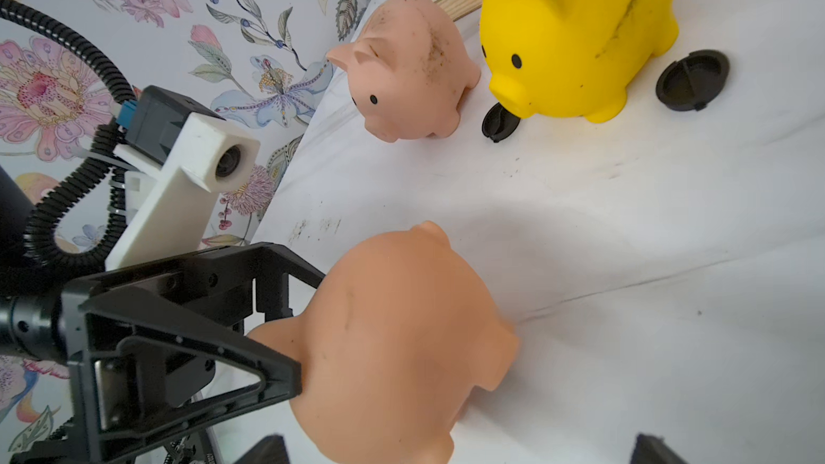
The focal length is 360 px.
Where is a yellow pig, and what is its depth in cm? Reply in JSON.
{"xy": [575, 35], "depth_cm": 17.8}
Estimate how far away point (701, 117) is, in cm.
19.9
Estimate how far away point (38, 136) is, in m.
0.484
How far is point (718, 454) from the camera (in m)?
0.145
